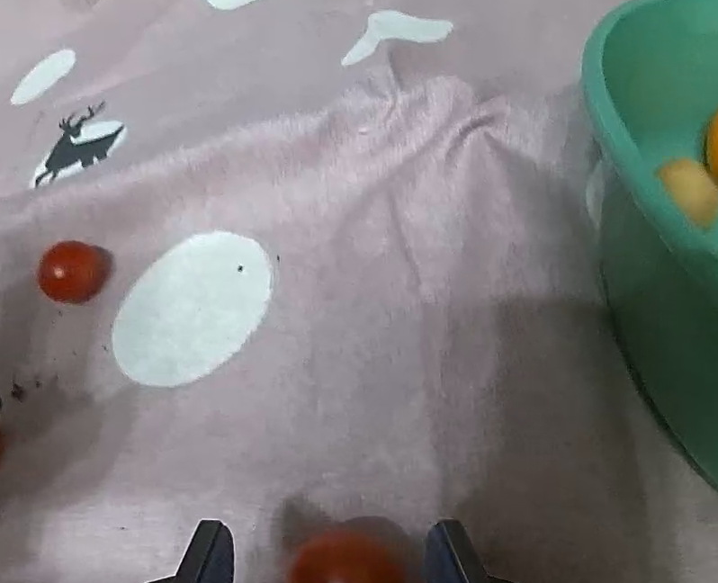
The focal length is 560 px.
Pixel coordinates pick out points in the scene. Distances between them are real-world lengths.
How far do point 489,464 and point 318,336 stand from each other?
0.245 ft

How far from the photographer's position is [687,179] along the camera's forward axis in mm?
172

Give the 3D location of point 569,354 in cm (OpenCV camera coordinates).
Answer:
(5.1, 1.4, 12.6)

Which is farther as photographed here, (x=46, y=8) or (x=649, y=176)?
(x=46, y=8)

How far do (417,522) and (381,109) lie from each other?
0.15 meters

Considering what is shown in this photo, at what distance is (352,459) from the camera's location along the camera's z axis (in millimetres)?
149

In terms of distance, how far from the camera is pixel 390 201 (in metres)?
0.19

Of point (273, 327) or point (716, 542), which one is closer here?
point (716, 542)

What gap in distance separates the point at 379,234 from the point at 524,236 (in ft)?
0.18

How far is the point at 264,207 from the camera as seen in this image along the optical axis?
0.729 feet

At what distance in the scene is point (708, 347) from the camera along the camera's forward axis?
9.2 centimetres

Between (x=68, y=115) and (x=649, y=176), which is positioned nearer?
(x=649, y=176)

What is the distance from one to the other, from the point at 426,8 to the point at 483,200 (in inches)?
7.62

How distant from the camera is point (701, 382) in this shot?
3.92 inches

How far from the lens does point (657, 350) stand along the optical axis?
0.380 ft

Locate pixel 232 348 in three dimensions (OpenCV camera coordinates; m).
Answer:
(-0.044, 0.019, 0.188)

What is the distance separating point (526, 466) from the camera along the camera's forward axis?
0.12 m

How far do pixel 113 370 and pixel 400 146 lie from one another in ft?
0.45

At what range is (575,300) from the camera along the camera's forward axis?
5.45 inches

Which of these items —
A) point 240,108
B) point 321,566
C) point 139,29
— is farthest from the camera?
point 139,29

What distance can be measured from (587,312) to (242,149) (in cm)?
14.7

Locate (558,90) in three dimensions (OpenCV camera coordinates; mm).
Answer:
(77, -81, 197)

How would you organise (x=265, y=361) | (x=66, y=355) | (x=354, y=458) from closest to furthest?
(x=354, y=458) < (x=265, y=361) < (x=66, y=355)
